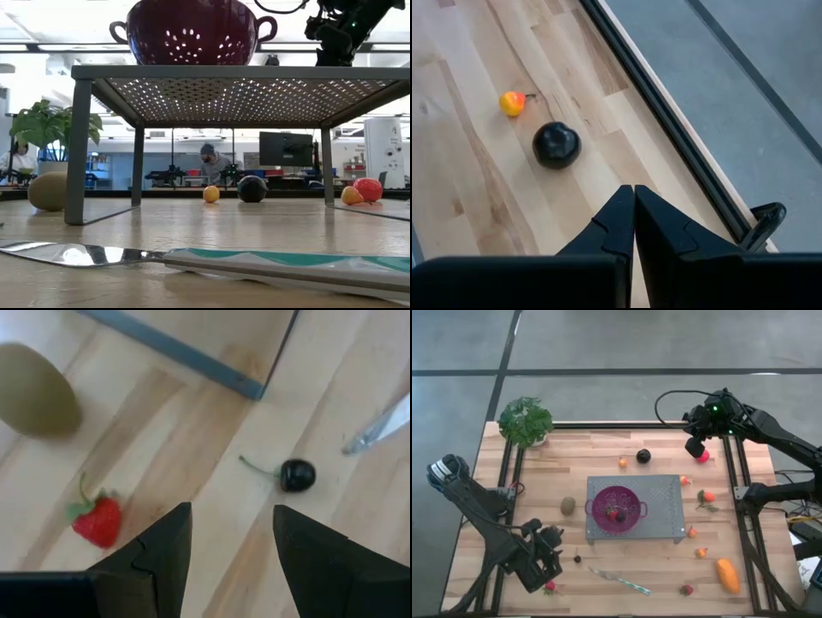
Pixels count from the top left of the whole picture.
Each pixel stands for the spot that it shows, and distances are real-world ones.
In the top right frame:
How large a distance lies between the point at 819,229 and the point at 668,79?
1.03m

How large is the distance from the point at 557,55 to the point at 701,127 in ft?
3.73

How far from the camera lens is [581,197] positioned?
344 mm

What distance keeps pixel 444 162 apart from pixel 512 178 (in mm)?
86

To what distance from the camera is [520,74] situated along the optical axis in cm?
39.7

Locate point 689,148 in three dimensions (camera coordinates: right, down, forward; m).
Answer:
(0.095, -0.007, 0.369)

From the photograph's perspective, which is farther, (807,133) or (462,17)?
(807,133)

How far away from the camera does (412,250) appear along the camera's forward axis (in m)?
0.18

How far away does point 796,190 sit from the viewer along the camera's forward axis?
1.38 metres

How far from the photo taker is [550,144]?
32.1 cm

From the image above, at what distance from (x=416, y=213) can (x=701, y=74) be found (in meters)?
1.53

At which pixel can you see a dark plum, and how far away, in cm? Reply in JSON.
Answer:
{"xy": [555, 143], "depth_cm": 32.1}

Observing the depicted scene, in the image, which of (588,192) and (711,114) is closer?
(588,192)

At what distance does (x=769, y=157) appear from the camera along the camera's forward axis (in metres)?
1.42

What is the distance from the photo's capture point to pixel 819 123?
1548 millimetres

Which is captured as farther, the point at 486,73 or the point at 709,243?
the point at 486,73

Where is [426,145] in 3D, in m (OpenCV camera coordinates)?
(-0.238, -0.010, 0.341)

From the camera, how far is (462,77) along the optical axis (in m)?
0.38
